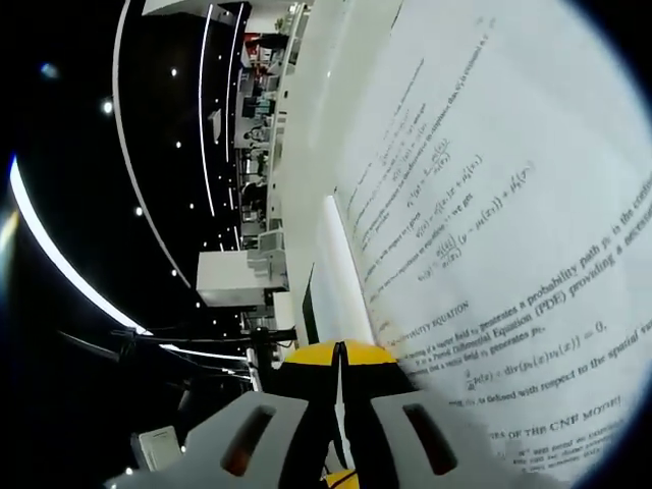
Question: how far the point at (423, 140) from the page seen at (489, 153)
Round it.
Answer: Roughly 3cm.

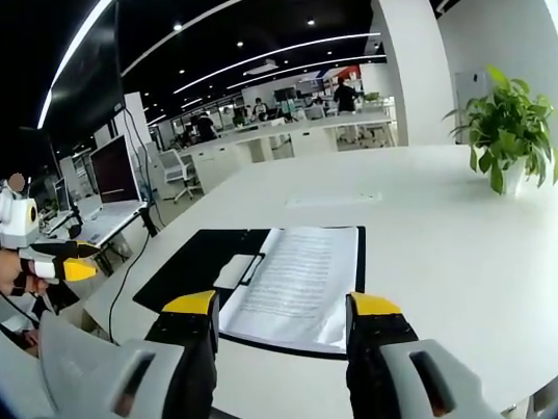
Question: how far the point at (378, 203) from the point at (362, 145)
Round it.
Answer: Roughly 391cm.

